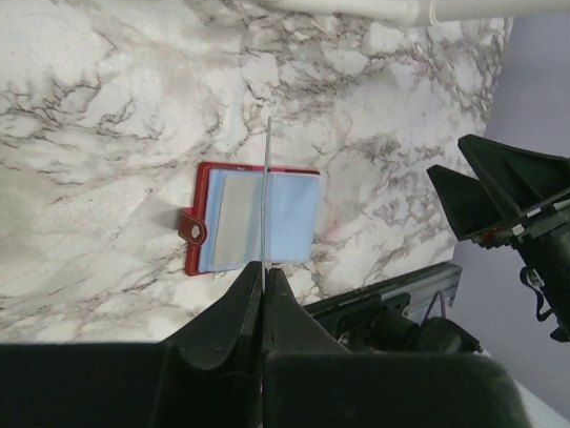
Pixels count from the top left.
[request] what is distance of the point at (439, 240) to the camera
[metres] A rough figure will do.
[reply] The depth of the point at (439, 240) is 0.76 meters.
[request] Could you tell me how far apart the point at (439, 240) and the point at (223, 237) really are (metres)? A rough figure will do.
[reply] The direct distance between the point at (439, 240) and the point at (223, 237) works out to 0.51 meters.
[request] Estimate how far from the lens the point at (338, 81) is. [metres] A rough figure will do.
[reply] From the look of it, the point at (338, 81) is 0.45 meters from the camera.
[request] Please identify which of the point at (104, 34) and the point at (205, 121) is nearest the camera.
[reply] Comparing the point at (104, 34) and the point at (205, 121), the smaller distance from the camera belongs to the point at (104, 34).
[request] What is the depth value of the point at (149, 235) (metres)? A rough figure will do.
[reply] From the viewpoint of this photo, the point at (149, 235) is 0.34 meters away.
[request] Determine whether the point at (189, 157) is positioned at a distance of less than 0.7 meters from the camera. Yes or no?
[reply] Yes.
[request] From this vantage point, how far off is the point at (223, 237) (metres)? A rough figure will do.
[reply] The distance between the lens and the point at (223, 237) is 0.38 meters.
